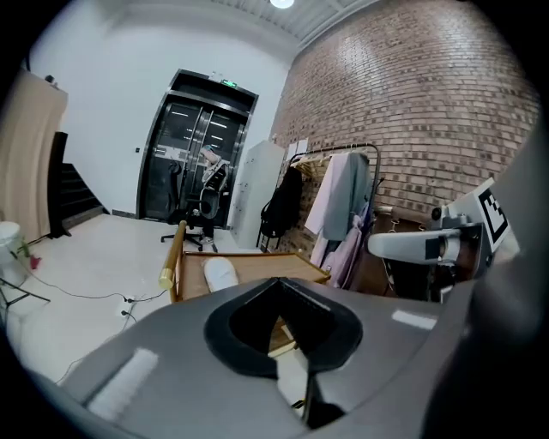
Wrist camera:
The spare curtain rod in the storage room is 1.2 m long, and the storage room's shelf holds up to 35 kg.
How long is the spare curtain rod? 1.2 m
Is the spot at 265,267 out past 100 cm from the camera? No.
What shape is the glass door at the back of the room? The door is a tall rectangle.
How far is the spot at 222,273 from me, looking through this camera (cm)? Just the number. 39.9
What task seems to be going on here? Possibly handling laundry or clothes
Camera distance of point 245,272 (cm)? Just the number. 49.9
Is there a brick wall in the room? Yes, there is a brick wall behind the clothes rack.
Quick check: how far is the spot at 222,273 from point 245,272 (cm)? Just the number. 12.0
